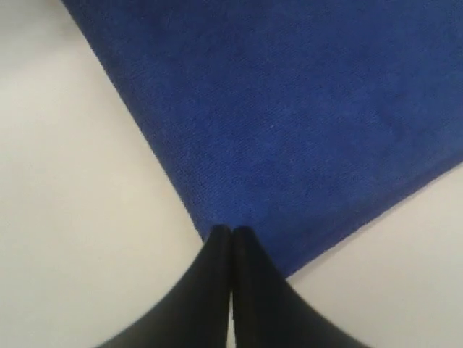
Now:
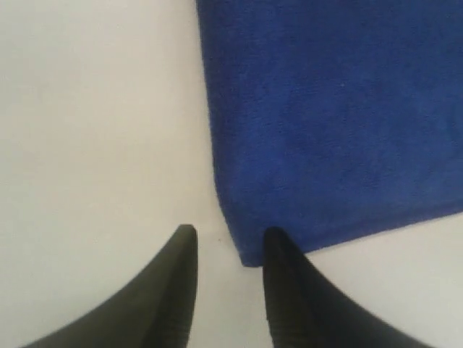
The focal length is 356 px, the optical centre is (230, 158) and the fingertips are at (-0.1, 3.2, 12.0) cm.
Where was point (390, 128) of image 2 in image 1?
[329, 141]
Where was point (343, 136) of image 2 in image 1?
[293, 163]
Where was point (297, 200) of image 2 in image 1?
[277, 228]
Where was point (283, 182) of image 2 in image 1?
[259, 218]
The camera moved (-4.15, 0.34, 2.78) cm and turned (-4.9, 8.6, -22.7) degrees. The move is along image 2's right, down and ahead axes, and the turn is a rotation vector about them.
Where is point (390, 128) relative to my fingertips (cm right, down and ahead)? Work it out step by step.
Same point in image 1: (329, 141)
Lens distortion: small
With the camera's turn undone = (329, 141) rotated by (4.9, -8.6, 22.7) degrees = (280, 140)
Parallax in x = 280 − 390 = -110 px
Pixels from centre = 280 − 230 = 50 px
Depth = (focal length × move right − pixels from centre × move ahead) / parallax = (356 × (-4.15) − 50 × 2.78) / (-110) = (-1477.4 − 139) / (-110) = -1616.4 / (-110) = 14.7 cm
Right of the camera = (x − centre x) × depth / focal length = (390 − 230) × 14.7 / 356 = 6.6 cm
Down from the camera = (y − centre y) × depth / focal length = (128 − 158) × 14.7 / 356 = -1.2 cm
From the fingertips = (right, down, depth) − fingertips = (6.6, -1.2, 14.7) − (-0.1, 3.2, 12.0) = (6.7, -4.4, 2.7) cm
Between the fingers? no
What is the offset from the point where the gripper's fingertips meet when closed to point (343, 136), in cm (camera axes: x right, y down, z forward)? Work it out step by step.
Same point in image 1: (293, 163)
Lens distortion: small
With the camera's turn undone = (293, 163) rotated by (4.9, -8.6, 22.7) degrees = (239, 147)
Parallax in x = 239 − 343 = -104 px
Pixels from centre = 239 − 230 = 9 px
Depth = (focal length × move right − pixels from centre × move ahead) / parallax = (356 × (-4.15) − 9 × 2.78) / (-104) = (-1477.4 − 25.02) / (-104) = -1502.42 / (-104) = 14.4 cm
Right of the camera = (x − centre x) × depth / focal length = (343 − 230) × 14.4 / 356 = 4.6 cm
Down from the camera = (y − centre y) × depth / focal length = (136 − 158) × 14.4 / 356 = -0.9 cm
From the fingertips = (right, down, depth) − fingertips = (4.6, -0.9, 14.4) − (-0.1, 3.2, 12.0) = (4.7, -4.1, 2.4) cm
Between the fingers? no
